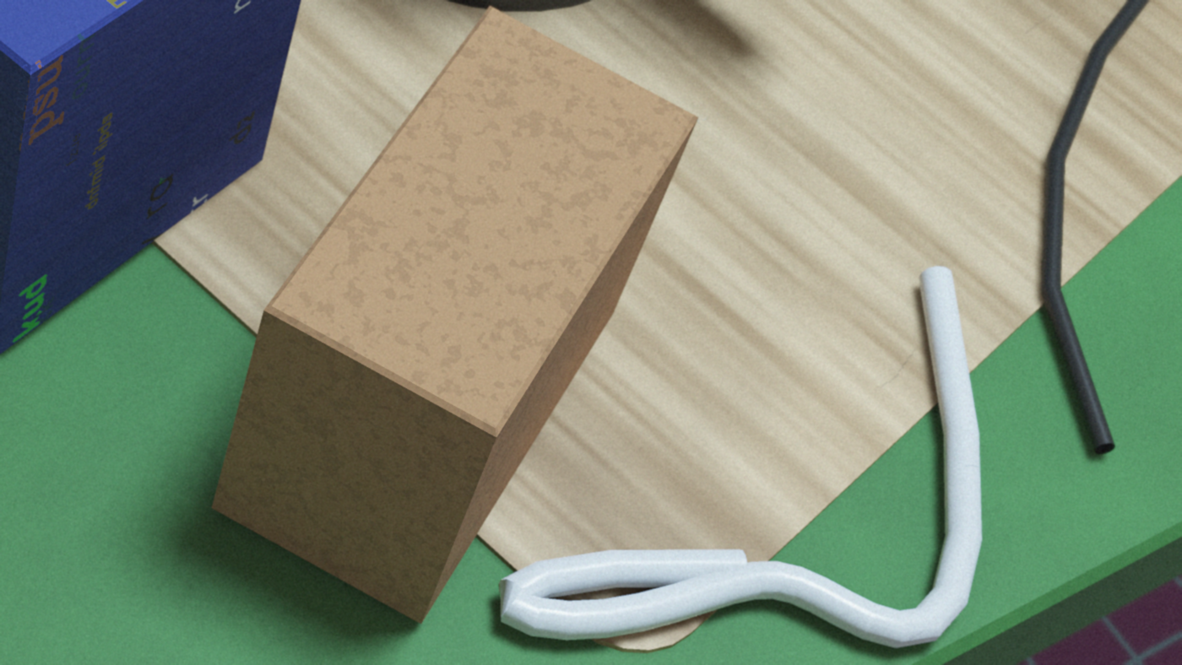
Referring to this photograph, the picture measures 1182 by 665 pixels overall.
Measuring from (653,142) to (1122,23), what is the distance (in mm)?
164

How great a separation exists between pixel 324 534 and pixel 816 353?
10.8 cm

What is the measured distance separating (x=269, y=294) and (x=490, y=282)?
72 mm

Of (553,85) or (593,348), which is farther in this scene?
(593,348)

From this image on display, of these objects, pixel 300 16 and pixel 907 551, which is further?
pixel 300 16

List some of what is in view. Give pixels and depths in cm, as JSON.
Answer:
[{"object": "box", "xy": [447, 311], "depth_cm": 40.2}]

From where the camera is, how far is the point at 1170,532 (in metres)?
0.489

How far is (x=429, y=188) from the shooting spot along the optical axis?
16.37 inches

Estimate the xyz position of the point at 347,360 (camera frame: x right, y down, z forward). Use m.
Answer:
(-0.036, 0.004, 0.395)

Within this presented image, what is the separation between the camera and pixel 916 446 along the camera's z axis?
19.11 inches

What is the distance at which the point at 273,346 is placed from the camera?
0.400 metres

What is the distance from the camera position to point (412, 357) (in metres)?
0.396

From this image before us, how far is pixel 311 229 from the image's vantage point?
478mm

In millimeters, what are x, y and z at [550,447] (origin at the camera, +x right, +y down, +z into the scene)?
(-7, 20, 463)

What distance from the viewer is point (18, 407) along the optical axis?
44.2 centimetres

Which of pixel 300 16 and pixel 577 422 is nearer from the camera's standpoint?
pixel 577 422

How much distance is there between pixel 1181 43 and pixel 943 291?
104mm

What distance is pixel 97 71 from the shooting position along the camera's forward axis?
0.405 metres
